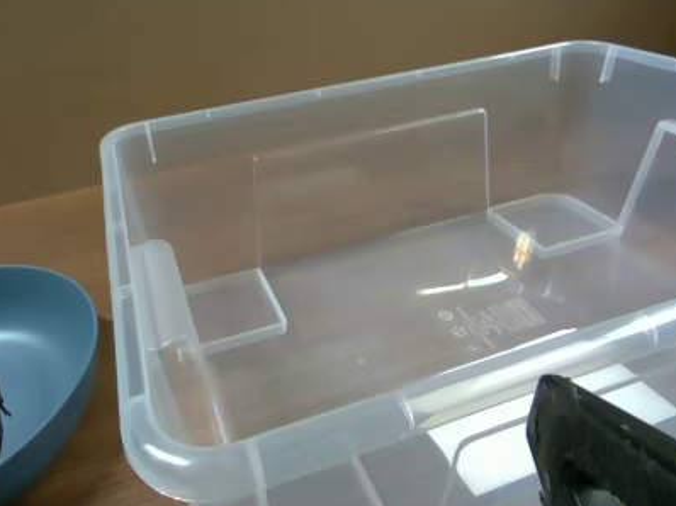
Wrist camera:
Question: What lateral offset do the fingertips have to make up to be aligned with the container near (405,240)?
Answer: right 4 in

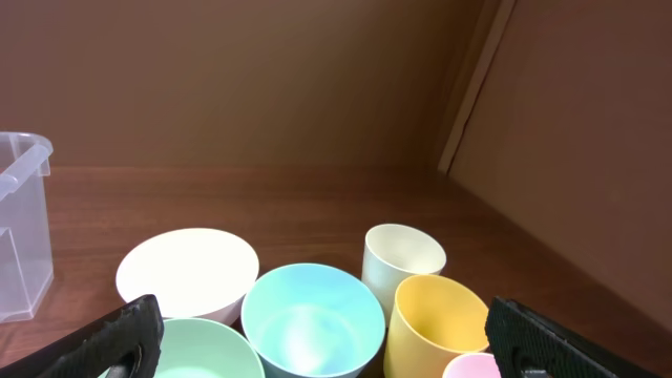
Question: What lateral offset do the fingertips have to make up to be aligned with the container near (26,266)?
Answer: left 10 in

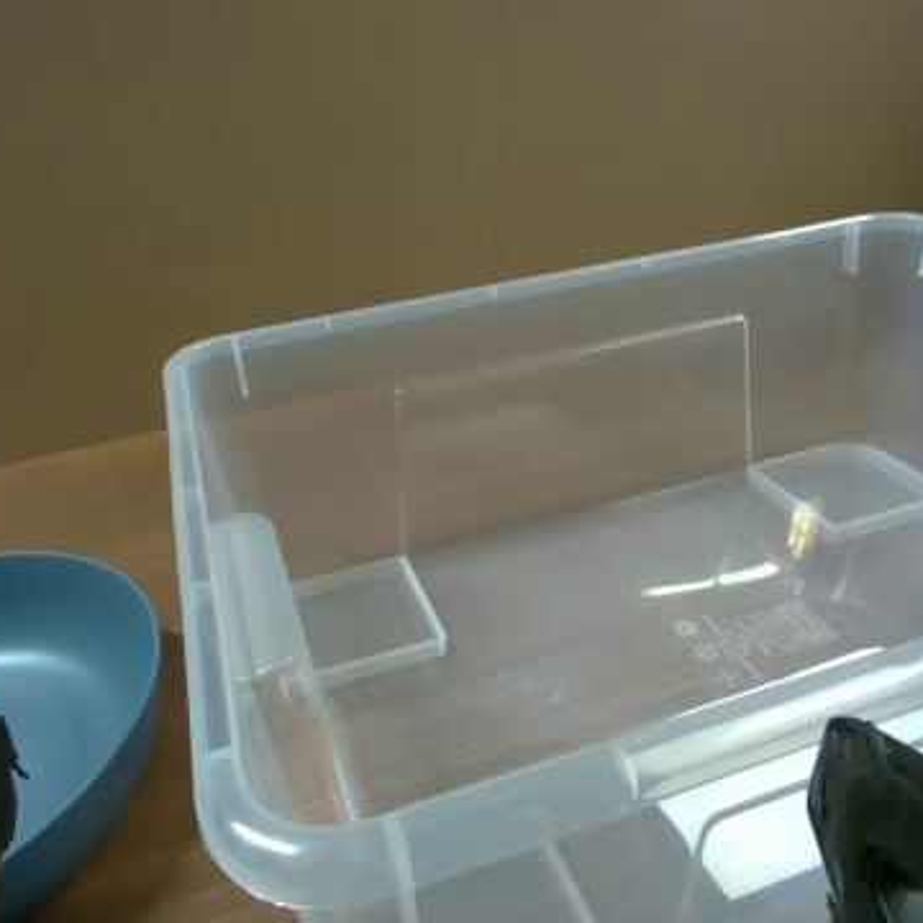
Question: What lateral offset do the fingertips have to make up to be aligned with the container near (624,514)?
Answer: right 4 in

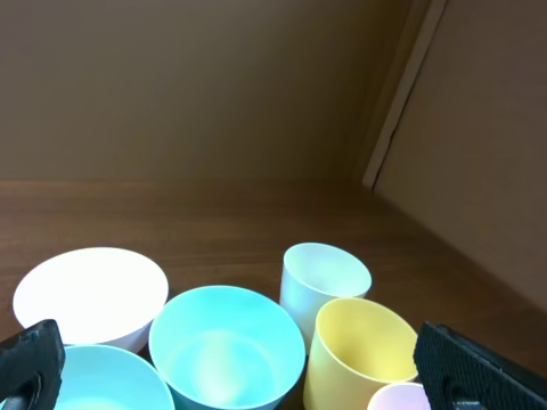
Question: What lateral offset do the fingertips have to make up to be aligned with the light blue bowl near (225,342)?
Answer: left 1 in

